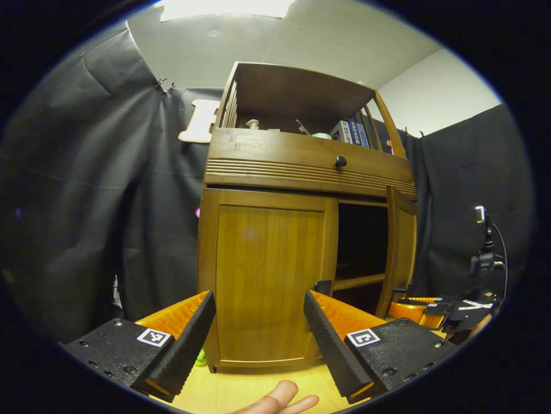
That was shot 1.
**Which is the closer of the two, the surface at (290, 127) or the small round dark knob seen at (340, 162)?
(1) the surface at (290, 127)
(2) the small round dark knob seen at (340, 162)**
(2) the small round dark knob seen at (340, 162)

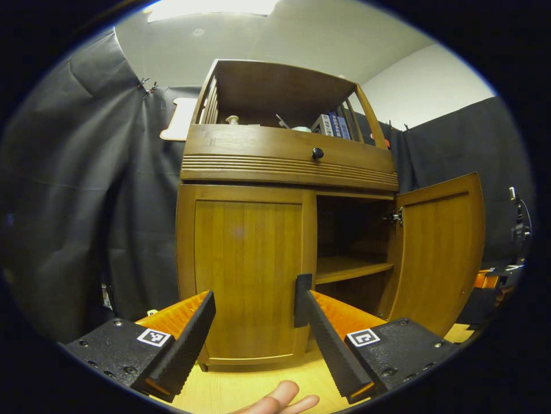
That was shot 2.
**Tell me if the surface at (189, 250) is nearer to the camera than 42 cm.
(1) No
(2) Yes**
(2) Yes

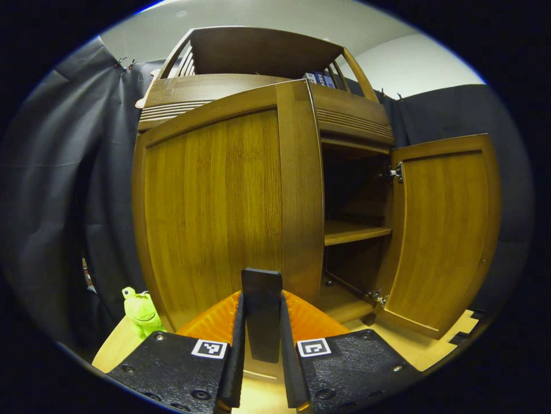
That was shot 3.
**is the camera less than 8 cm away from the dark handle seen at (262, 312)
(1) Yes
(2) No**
(2) No

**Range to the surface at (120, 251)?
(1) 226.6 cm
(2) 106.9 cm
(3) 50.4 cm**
(3) 50.4 cm

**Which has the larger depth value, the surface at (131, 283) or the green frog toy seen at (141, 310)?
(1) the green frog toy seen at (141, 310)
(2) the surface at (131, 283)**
(2) the surface at (131, 283)

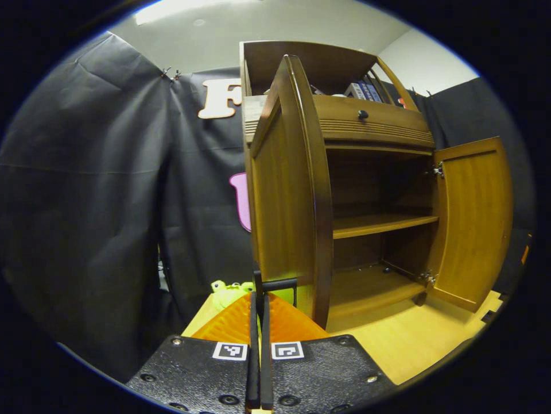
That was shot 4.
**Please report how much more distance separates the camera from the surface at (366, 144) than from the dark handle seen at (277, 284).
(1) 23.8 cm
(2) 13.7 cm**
(1) 23.8 cm

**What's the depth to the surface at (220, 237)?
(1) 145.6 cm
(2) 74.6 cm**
(2) 74.6 cm

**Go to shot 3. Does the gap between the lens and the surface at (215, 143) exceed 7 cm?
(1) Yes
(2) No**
(1) Yes

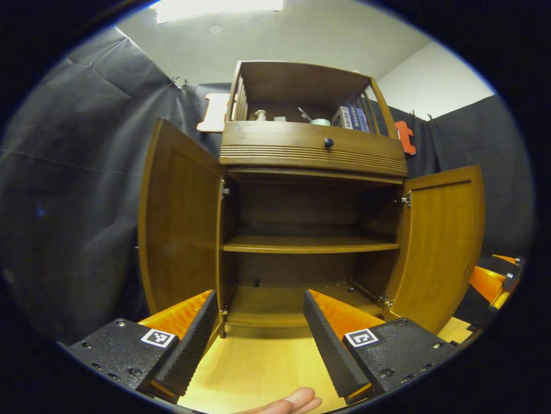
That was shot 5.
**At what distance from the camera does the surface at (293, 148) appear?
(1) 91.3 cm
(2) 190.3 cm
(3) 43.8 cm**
(3) 43.8 cm

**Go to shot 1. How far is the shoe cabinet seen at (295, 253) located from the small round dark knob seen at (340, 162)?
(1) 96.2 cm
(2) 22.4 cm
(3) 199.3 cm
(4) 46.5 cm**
(2) 22.4 cm

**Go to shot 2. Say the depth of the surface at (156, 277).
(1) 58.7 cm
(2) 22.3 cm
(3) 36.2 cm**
(1) 58.7 cm

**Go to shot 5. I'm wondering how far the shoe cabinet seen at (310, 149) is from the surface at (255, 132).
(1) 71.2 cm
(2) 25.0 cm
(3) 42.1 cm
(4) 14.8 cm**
(4) 14.8 cm

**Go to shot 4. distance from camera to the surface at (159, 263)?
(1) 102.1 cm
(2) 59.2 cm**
(2) 59.2 cm

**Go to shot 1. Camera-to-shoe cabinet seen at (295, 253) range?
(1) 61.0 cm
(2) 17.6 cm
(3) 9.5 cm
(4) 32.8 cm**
(4) 32.8 cm

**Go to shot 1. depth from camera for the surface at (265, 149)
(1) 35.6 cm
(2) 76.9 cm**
(1) 35.6 cm

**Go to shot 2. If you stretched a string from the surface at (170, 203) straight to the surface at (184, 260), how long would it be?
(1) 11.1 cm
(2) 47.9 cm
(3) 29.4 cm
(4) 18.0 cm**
(2) 47.9 cm

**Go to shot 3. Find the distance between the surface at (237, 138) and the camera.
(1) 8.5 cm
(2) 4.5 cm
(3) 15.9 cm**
(3) 15.9 cm

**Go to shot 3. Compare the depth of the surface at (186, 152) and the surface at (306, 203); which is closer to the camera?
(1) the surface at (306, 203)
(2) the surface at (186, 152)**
(1) the surface at (306, 203)

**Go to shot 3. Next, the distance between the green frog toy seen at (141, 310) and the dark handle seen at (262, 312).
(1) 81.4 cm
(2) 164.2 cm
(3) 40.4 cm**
(3) 40.4 cm

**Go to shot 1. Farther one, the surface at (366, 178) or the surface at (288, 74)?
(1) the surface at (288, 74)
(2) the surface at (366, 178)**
(1) the surface at (288, 74)

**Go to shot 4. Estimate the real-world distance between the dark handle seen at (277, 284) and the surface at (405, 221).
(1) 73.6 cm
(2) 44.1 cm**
(2) 44.1 cm

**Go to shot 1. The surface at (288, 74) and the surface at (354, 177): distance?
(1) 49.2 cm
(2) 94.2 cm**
(1) 49.2 cm

